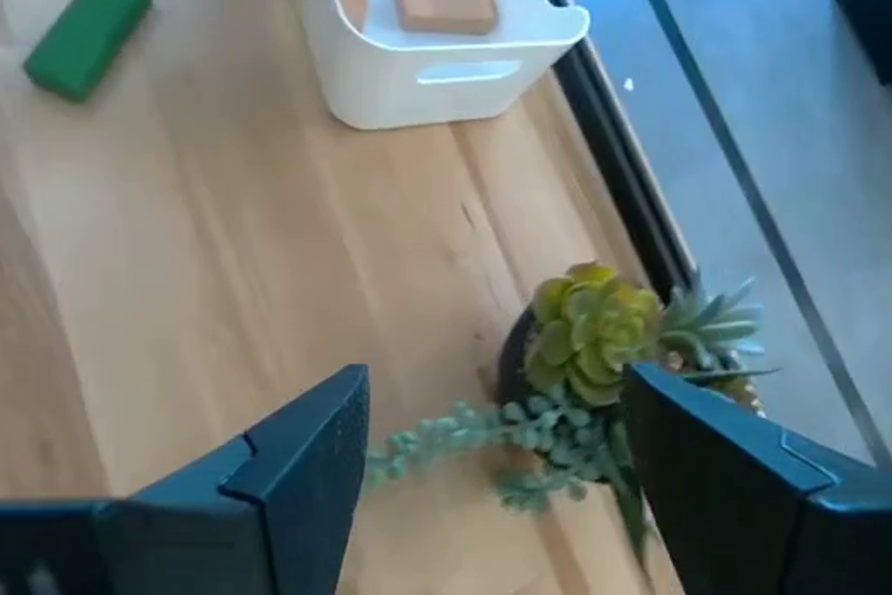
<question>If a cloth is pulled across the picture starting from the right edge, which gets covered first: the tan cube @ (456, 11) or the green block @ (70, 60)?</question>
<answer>the tan cube</answer>
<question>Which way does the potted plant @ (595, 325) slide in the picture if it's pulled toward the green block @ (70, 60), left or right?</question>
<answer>left</answer>
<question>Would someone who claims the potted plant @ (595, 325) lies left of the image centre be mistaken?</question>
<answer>yes</answer>
